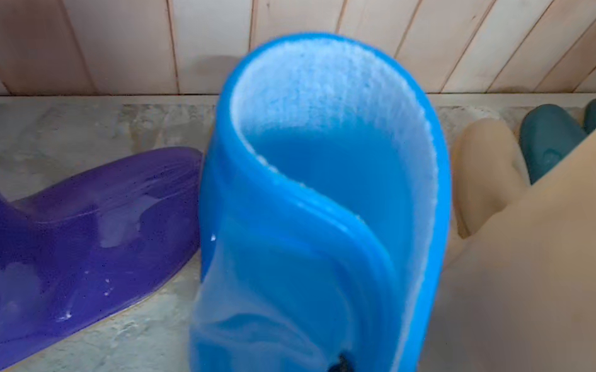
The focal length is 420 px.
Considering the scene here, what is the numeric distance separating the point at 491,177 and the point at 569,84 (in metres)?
0.24

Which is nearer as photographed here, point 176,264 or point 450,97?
point 176,264

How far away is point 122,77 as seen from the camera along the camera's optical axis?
0.39 m

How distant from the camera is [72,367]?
31.7 centimetres

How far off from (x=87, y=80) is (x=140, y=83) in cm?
4.2

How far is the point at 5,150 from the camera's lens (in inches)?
14.40

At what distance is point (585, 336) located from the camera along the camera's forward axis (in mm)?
147

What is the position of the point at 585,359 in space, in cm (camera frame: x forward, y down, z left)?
(14.6, 5.9, -10.5)

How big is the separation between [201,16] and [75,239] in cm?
17.5

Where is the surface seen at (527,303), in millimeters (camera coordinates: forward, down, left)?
(179, 49, -101)

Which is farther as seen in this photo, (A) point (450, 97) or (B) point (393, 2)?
(A) point (450, 97)

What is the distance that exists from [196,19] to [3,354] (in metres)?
0.24

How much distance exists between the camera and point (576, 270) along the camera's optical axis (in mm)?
155

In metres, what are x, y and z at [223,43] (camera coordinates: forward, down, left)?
(0.368, -0.116, 0.062)

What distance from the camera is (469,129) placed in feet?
1.31

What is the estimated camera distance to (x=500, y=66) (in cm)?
43.5

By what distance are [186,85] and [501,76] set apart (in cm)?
33.9

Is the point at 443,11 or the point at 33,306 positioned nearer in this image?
the point at 33,306

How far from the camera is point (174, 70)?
0.39 m

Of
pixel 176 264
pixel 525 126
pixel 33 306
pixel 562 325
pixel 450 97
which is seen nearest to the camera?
pixel 562 325

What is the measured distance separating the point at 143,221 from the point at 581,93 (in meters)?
0.52

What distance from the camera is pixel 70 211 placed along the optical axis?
296mm

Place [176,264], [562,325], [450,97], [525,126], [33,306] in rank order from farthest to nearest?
[450,97] > [525,126] > [176,264] > [33,306] > [562,325]
